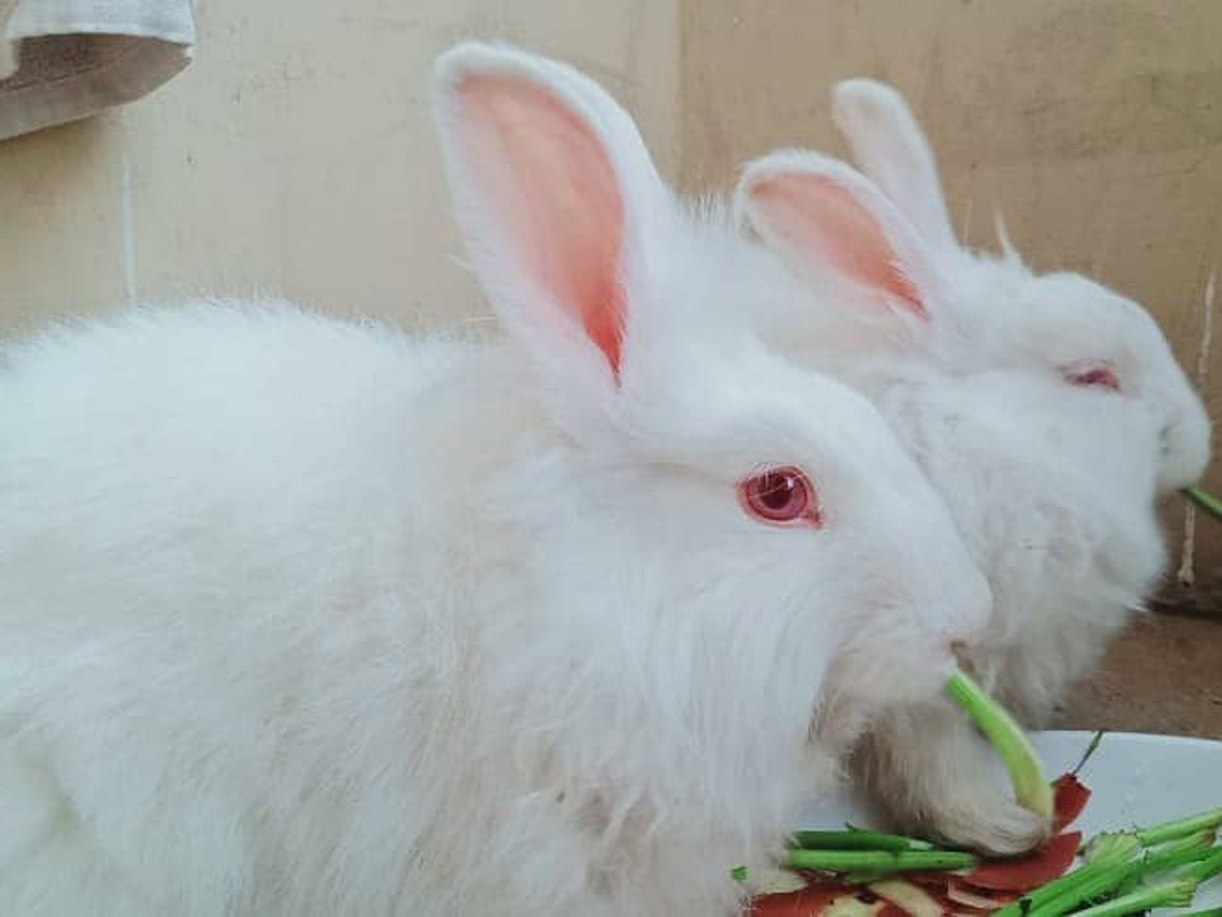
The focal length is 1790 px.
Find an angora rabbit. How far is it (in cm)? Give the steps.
Position in the image: (982, 435)
Endpoints: (878, 86), (1045, 830)
Apparent span = √((1045 - 878)² + (830 - 86)²) = 763 px
Actual span ≈ 21.9 cm
Depth = focal length · actual span / apparent span = 1790 · 21.9 / 763 = 51.4 cm
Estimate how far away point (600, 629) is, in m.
0.35
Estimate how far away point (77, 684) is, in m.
0.35
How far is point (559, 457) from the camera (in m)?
0.36
